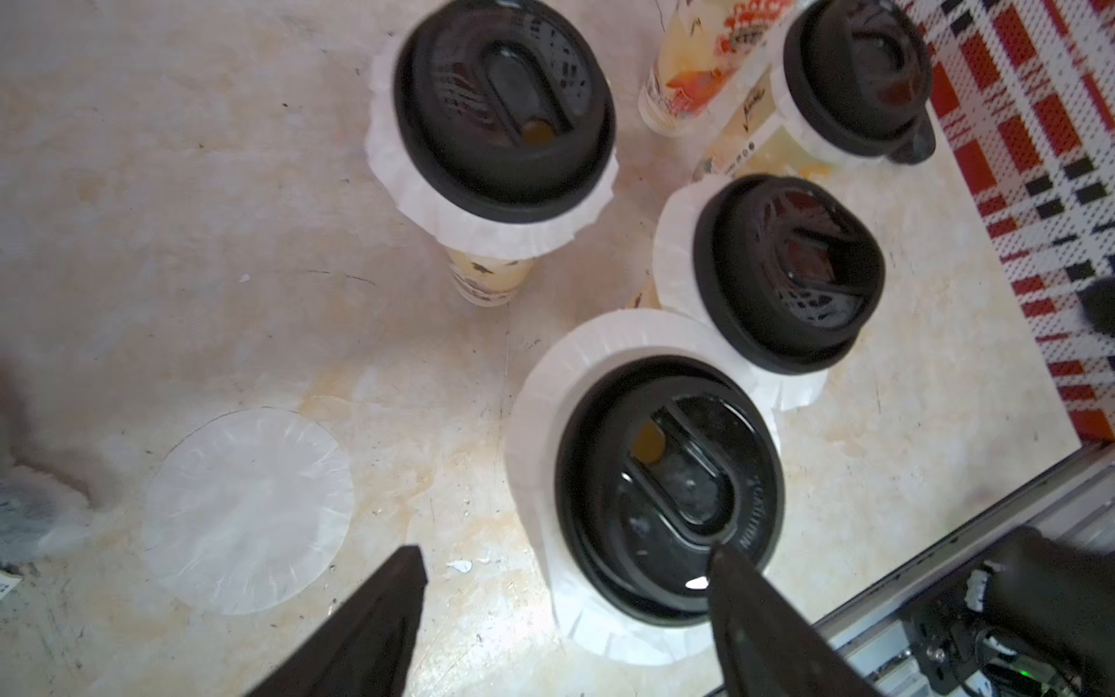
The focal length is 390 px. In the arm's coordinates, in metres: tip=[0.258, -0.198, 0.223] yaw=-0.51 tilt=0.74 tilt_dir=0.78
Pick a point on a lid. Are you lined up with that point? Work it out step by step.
Lid: at (787, 259)
Spot straight below the gripper: (534, 531)
Error right in the image ≈ 0.101 m
Error up in the image ≈ 0.096 m
Image right, in the arm's axes = (cos(yaw), sin(yaw)) = (cos(-0.51), sin(-0.51)) = (0.873, -0.488)
Image up, in the arm's axes = (-sin(yaw), cos(yaw)) = (0.488, 0.873)
Move = error right * image right + error up * image up = 0.101 * (0.873, -0.488) + 0.096 * (0.488, 0.873) = (0.135, 0.035) m
New position = tip + move = (0.258, -0.198) + (0.135, 0.035) = (0.393, -0.163) m
Length of the move = sqrt(0.135^2 + 0.035^2) = 0.139 m
Lined up (within 0.02 m)? 0.139 >= 0.02, so no
